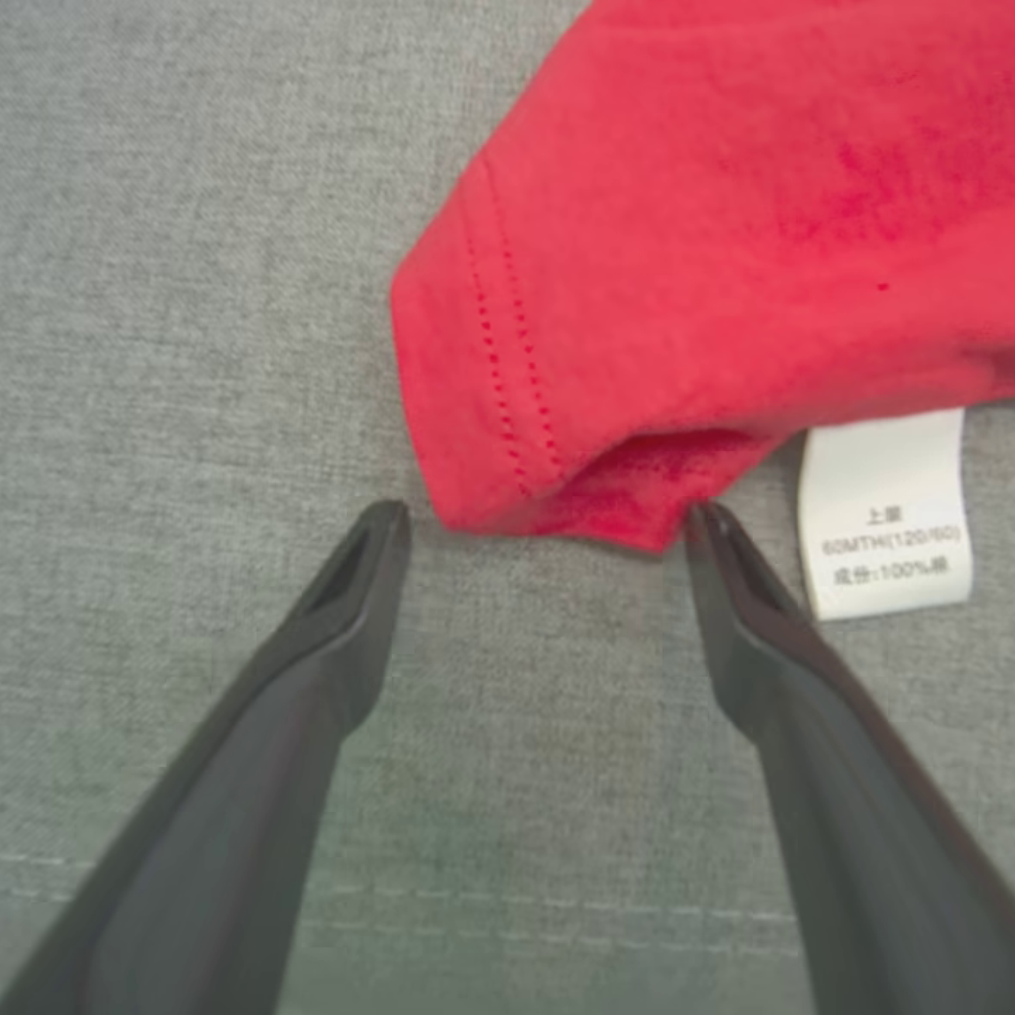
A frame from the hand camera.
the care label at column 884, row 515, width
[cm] Approximately 2.7 cm.
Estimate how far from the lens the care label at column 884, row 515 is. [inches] Roughly 4.2 in from the viewpoint.
